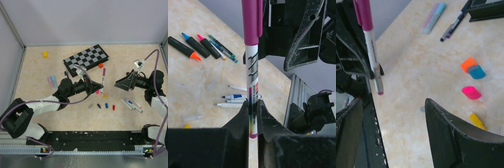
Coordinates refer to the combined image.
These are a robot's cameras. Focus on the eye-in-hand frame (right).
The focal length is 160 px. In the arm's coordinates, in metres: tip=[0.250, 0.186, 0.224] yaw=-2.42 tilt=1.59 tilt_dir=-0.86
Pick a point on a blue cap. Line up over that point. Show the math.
Blue cap: at (476, 72)
Going straight down, the gripper lands at: (479, 154)
Error right in the image ≈ 0.051 m
Error up in the image ≈ 0.139 m
Image right, in the arm's axes = (cos(yaw), sin(yaw)) = (cos(-2.42), sin(-2.42)) = (-0.751, -0.661)
Image up, in the arm's axes = (-sin(yaw), cos(yaw)) = (0.661, -0.751)
Move = error right × image right + error up × image up = 0.051 × (-0.751, -0.661) + 0.139 × (0.661, -0.751) = (0.054, -0.138) m
New position = tip + move = (0.250, 0.186) + (0.054, -0.138) = (0.304, 0.048) m
Length of the move = √(0.054² + (-0.138)²) = 0.148 m
Already lined up (within 0.02 m)? 0.148 ≥ 0.02, so no
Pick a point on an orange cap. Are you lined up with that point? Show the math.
Orange cap: at (468, 64)
Going straight down, the gripper lands at: (479, 154)
Error right in the image ≈ 0.042 m, ignoring height (the point only appears left of the landing spot because of the viewpoint)
Error up in the image ≈ 0.173 m
Image right, in the arm's axes = (cos(yaw), sin(yaw)) = (cos(-2.42), sin(-2.42)) = (-0.751, -0.661)
Image up, in the arm's axes = (-sin(yaw), cos(yaw)) = (0.661, -0.751)
Move = error right × image right + error up × image up = 0.042 × (-0.751, -0.661) + 0.173 × (0.661, -0.751) = (0.083, -0.158) m
New position = tip + move = (0.250, 0.186) + (0.083, -0.158) = (0.333, 0.028) m
Length of the move = √(0.083² + (-0.158)²) = 0.178 m
Lined up (within 0.02 m)? 0.178 ≥ 0.02, so no
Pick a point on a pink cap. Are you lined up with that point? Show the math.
Pink cap: at (471, 92)
Going straight down, the gripper lands at: (479, 154)
Error right in the image ≈ 0.028 m, ignoring height (the point only appears left of the landing spot because of the viewpoint)
Error up in the image ≈ 0.097 m
Image right, in the arm's axes = (cos(yaw), sin(yaw)) = (cos(-2.42), sin(-2.42)) = (-0.751, -0.661)
Image up, in the arm's axes = (-sin(yaw), cos(yaw)) = (0.661, -0.751)
Move = error right × image right + error up × image up = 0.028 × (-0.751, -0.661) + 0.097 × (0.661, -0.751) = (0.043, -0.091) m
New position = tip + move = (0.250, 0.186) + (0.043, -0.091) = (0.293, 0.095) m
Length of the move = √(0.043² + (-0.091)²) = 0.101 m
Lined up (within 0.02 m)? 0.101 ≥ 0.02, so no
